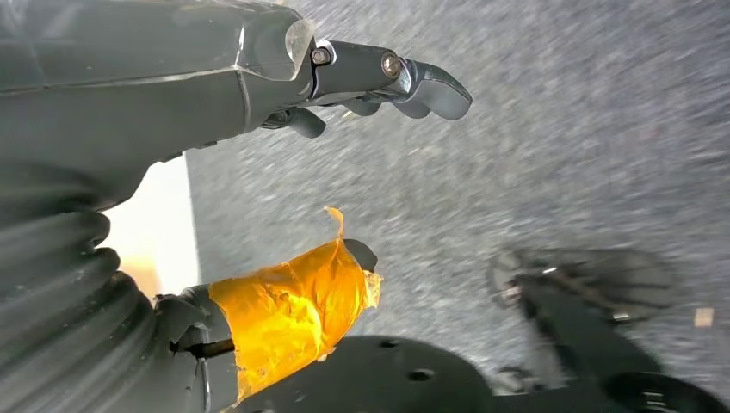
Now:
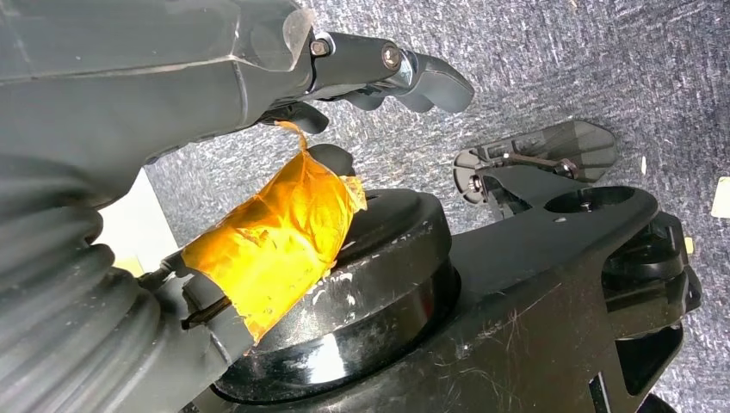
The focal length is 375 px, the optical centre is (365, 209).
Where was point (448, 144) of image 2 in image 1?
[489, 240]
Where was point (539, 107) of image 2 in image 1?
[592, 227]
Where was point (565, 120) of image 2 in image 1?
[618, 247]
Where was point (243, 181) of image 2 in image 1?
[275, 222]
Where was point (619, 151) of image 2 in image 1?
[676, 296]
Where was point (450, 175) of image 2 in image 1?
[485, 270]
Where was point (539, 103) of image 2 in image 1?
[592, 223]
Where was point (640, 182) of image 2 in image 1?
[695, 335]
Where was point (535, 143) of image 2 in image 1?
[583, 263]
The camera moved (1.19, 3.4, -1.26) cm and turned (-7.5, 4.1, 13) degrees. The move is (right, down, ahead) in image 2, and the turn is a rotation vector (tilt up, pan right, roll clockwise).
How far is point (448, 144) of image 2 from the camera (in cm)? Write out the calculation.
Same point in image 1: (489, 240)
Lens distortion: small
Without the rotation = (489, 240) rotated by (7.5, -4.1, -13) degrees = (459, 166)
Parallax in y = 166 − 144 = 22 px
Pixels from centre = 166 − 209 = -43 px
Depth = (focal length × move down − pixels from centre × move ahead) / parallax = (375 × 3.4 − (-43) × (-1.26)) / 22 = (1275 − 54.18) / 22 = 1220.82 / 22 = 55.5 cm
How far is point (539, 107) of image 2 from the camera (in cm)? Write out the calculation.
Same point in image 1: (592, 227)
Lens distortion: small
Without the rotation = (592, 227) rotated by (7.5, -4.1, -13) degrees = (552, 131)
Parallax in y = 131 − 107 = 24 px
Pixels from centre = 131 − 209 = -78 px
Depth = (focal length × move down − pixels from centre × move ahead) / parallax = (375 × 3.4 − (-78) × (-1.26)) / 24 = (1275 − 98.28) / 24 = 1176.72 / 24 = 49.0 cm
